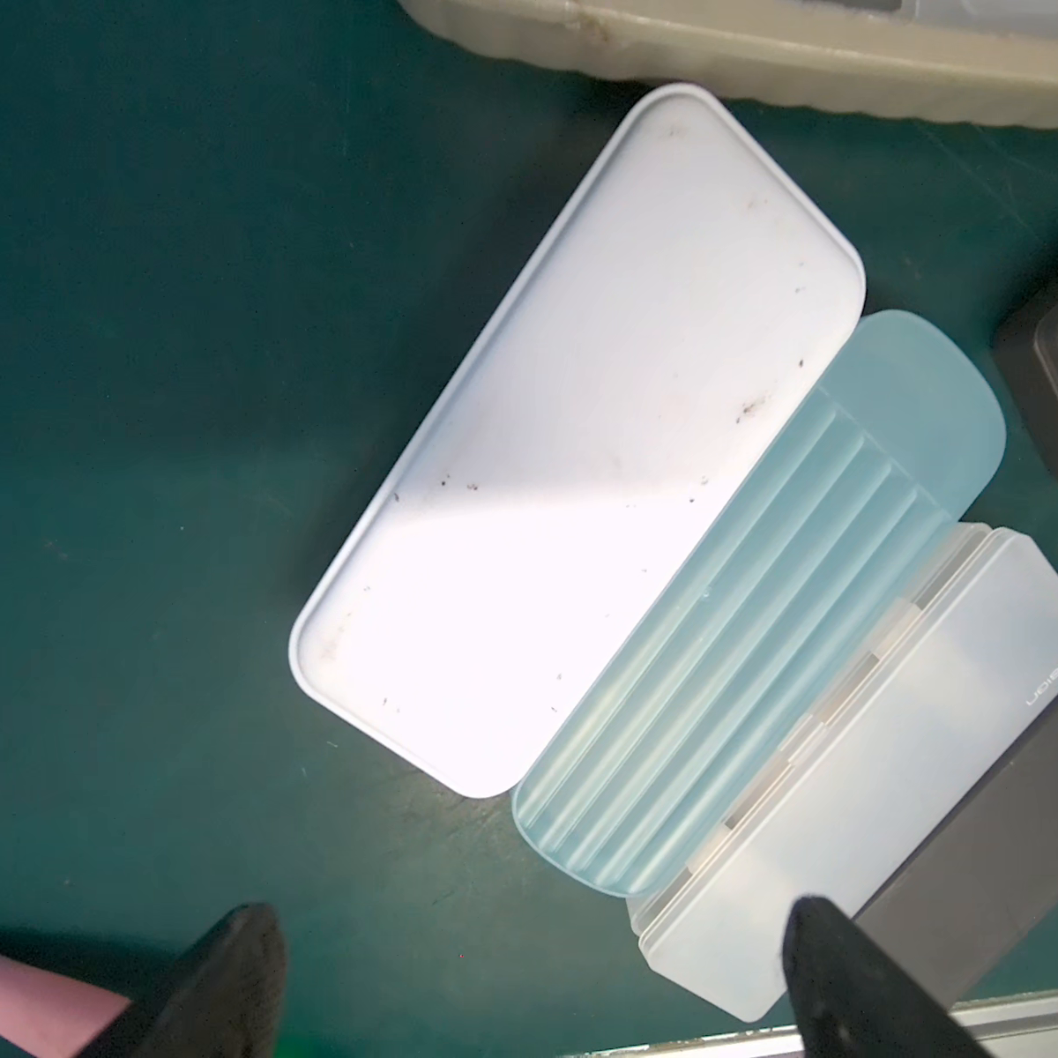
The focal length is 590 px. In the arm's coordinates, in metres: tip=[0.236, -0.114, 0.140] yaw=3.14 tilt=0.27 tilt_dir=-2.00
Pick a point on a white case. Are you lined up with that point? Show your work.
White case: pixel (572, 438)
Where the gripper would land: (505, 649)
Error right in the picture ≈ 0.021 m
Error up in the picture ≈ 0.062 m
Picture right, in the arm's axes = (cos(yaw), sin(yaw)) = (cos(3.14), sin(3.14)) = (-1.000, 0.002)
Picture up, in the arm's axes = (-sin(yaw), cos(yaw)) = (-0.002, -1.000)
Move = error right * picture right + error up * picture up = 0.021 * (-1.000, 0.002) + 0.062 * (-0.002, -1.000) = (-0.021, -0.062) m
Target = tip + move = (0.236, -0.114) + (-0.021, -0.062) = (0.215, -0.176) m
Length of the move = sqrt((-0.021)^2 + (-0.062)^2) = 0.065 m
Lined up (within 0.02 m)? 0.065 >= 0.02, so no
